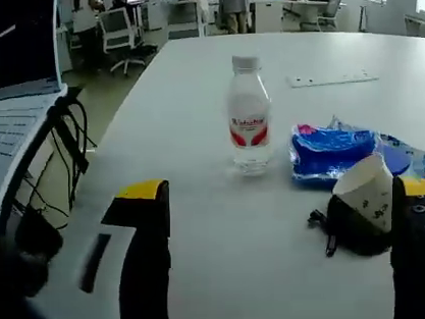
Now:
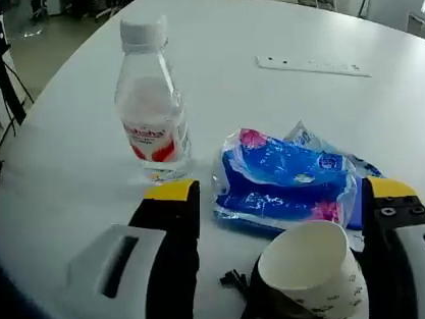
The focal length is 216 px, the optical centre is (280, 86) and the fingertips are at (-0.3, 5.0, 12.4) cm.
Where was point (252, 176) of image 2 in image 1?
[313, 147]
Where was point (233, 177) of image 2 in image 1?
[301, 151]
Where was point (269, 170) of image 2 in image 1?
[323, 143]
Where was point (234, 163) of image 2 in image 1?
[301, 141]
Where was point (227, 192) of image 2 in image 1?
[299, 162]
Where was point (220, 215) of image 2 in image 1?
[297, 179]
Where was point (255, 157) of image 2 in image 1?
[312, 138]
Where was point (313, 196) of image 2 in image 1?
[355, 156]
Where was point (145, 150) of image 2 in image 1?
[247, 136]
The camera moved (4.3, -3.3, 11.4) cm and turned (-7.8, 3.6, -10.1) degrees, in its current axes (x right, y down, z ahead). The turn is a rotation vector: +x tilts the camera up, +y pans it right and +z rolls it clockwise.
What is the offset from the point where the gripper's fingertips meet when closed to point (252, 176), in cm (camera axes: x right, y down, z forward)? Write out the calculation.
Same point in image 1: (313, 147)
Lens distortion: small
Without the rotation = (313, 147) rotated by (7.8, -3.6, 10.1) degrees = (290, 120)
Parallax in y = 120 - 176 = -56 px
Pixels from centre = 120 - 86 = 34 px
Depth = (focal length * move down - pixels from centre * move ahead) / parallax = (216 * (-3.3) - 34 * 11.4) / (-56) = (-712.8 - 387.6) / (-56) = -1100.4 / (-56) = 19.7 cm
Right of the camera ≈ -2.8 cm
Down from the camera ≈ 8.8 cm
Offset = (right, down, depth) - fingertips = (-2.8, 8.8, 19.7) - (-0.3, 5.0, 12.4) = (-2.5, 3.8, 7.3) cm
Between the fingers? no
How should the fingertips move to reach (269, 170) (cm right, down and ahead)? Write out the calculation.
Same point in image 1: (323, 143)
Lens distortion: small
Without the rotation = (323, 143) rotated by (7.8, -3.6, 10.1) degrees = (300, 117)
Parallax in y = 117 - 170 = -53 px
Pixels from centre = 117 - 86 = 31 px
Depth = (focal length * move down - pixels from centre * move ahead) / parallax = (216 * (-3.3) - 31 * 11.4) / (-53) = (-712.8 - 353.4) / (-53) = -1066.2 / (-53) = 20.1 cm
Right of the camera ≈ -1.1 cm
Down from the camera ≈ 8.3 cm
Offset = (right, down, depth) - fingertips = (-1.1, 8.3, 20.1) - (-0.3, 5.0, 12.4) = (-0.8, 3.3, 7.7) cm
Between the fingers? no
